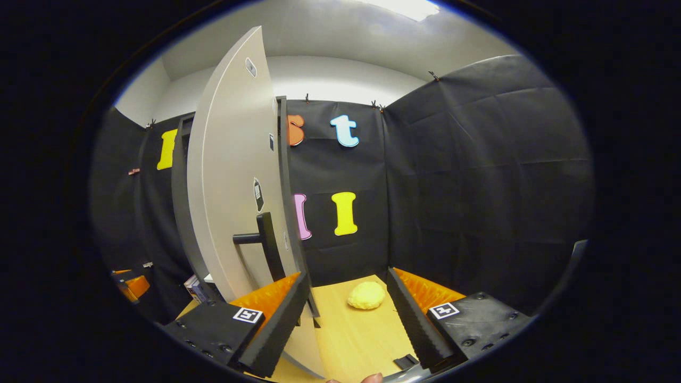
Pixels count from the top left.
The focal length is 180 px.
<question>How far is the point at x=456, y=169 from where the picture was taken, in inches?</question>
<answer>About 23.3in</answer>
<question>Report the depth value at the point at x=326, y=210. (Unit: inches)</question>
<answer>About 36.7in</answer>
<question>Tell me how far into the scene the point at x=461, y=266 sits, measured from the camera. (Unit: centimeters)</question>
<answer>About 54.6cm</answer>
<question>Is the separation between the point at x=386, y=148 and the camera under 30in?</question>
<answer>No</answer>
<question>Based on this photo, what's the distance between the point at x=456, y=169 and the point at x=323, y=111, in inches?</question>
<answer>About 32.6in</answer>
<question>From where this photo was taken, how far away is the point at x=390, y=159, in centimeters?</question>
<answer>About 101.0cm</answer>
